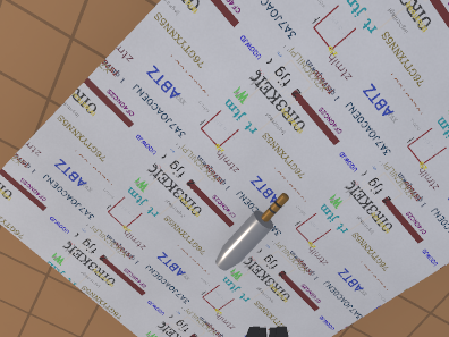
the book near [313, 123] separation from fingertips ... 0.09 meters
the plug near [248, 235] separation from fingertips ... 0.07 meters
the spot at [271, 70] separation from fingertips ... 0.09 meters
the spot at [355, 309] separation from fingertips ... 0.10 meters
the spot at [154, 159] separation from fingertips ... 0.10 meters
